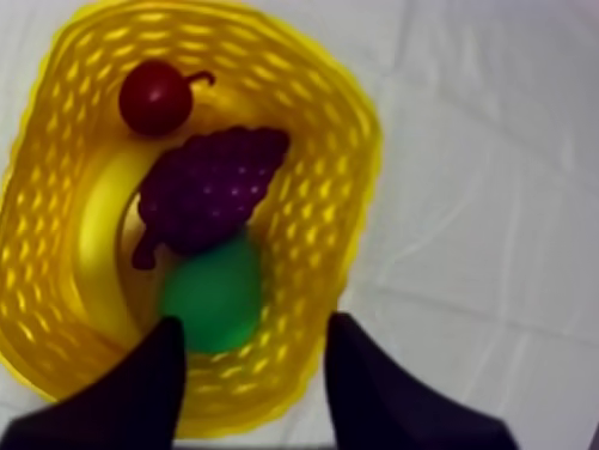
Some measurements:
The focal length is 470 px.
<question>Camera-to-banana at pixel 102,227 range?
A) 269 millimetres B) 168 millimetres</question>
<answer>A) 269 millimetres</answer>
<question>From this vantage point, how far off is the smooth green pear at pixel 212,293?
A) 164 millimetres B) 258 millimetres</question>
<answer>B) 258 millimetres</answer>
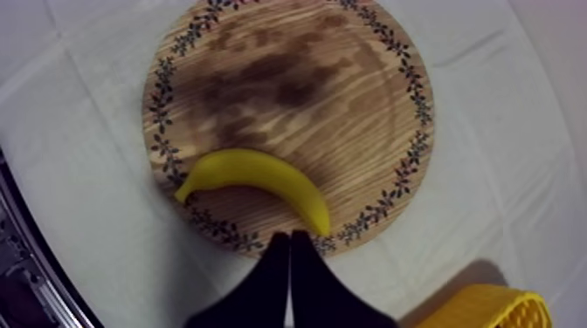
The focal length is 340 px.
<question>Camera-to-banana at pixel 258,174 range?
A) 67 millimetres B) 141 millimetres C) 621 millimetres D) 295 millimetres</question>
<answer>D) 295 millimetres</answer>
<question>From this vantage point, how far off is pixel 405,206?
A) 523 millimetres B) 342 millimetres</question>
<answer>B) 342 millimetres</answer>
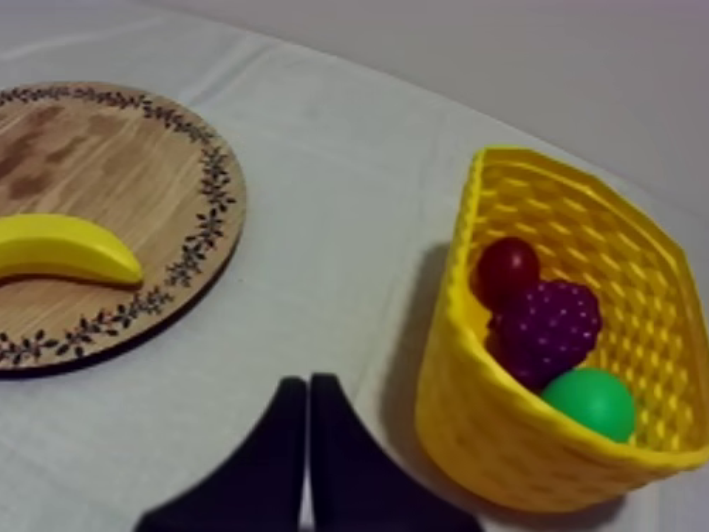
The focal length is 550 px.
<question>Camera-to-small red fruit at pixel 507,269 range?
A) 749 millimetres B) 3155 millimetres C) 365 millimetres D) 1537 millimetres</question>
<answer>C) 365 millimetres</answer>
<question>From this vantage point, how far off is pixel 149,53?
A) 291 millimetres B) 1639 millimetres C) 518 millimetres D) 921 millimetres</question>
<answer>C) 518 millimetres</answer>
